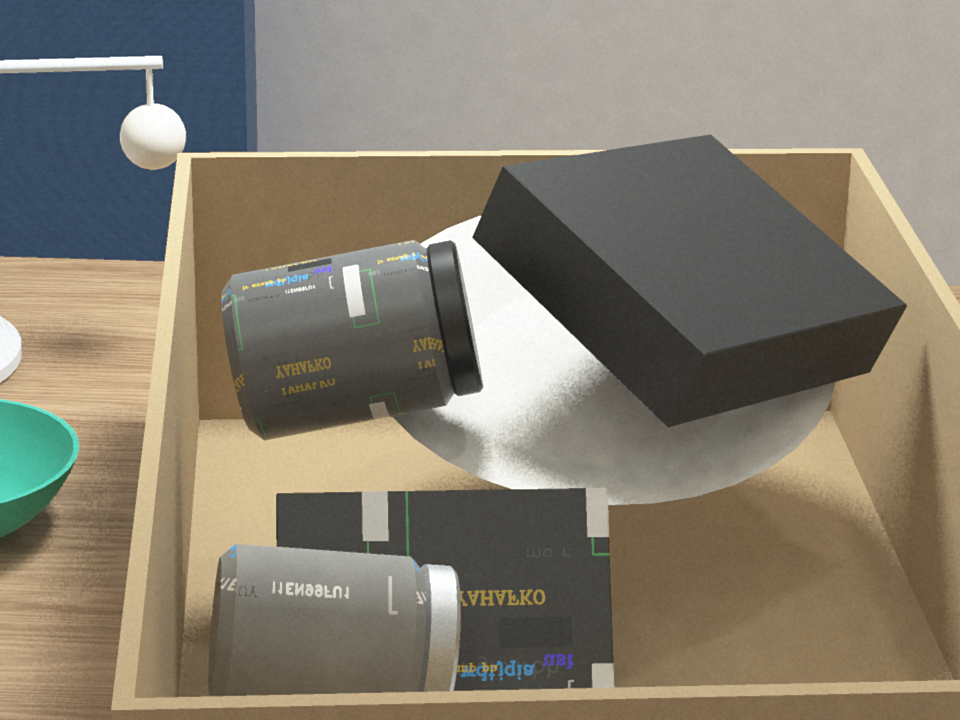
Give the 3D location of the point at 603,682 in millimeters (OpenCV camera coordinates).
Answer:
(57, 150, 1170)

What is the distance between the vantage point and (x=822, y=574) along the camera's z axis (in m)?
1.351

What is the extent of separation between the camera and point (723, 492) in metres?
1.437

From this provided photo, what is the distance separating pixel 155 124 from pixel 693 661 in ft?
1.611

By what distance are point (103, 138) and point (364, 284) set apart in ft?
6.723

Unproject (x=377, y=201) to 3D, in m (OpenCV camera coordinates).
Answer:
(-0.060, -0.092, 1.463)

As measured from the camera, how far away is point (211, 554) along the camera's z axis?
135.9 centimetres

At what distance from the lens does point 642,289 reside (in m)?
1.215

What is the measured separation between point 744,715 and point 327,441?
600 millimetres

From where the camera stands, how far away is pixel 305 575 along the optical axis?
1075 mm

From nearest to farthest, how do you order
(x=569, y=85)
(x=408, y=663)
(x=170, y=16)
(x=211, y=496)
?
(x=408, y=663) < (x=211, y=496) < (x=170, y=16) < (x=569, y=85)

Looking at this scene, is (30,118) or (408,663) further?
(30,118)

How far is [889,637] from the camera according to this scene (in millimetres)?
1291

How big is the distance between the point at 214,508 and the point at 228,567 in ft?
1.097

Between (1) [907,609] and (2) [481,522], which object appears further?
(1) [907,609]

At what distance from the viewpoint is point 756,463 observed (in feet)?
4.146

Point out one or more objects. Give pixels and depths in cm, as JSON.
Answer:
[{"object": "box", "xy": [687, 275], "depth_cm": 124.1}, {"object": "jar", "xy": [331, 623], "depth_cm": 106.6}]

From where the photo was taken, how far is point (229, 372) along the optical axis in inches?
59.09
